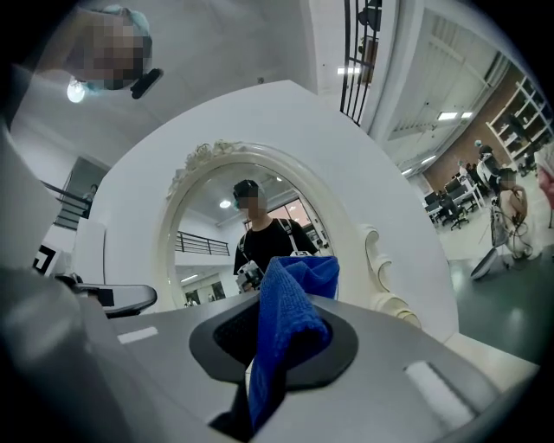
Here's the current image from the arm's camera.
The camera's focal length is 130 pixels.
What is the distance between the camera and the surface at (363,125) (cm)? About 183.0 cm.
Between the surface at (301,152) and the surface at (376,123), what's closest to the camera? The surface at (301,152).
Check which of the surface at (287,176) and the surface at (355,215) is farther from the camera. The surface at (287,176).
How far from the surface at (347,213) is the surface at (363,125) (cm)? About 285.7 cm.
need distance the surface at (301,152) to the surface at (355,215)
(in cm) About 20.9 cm.
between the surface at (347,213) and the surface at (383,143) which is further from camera The surface at (383,143).
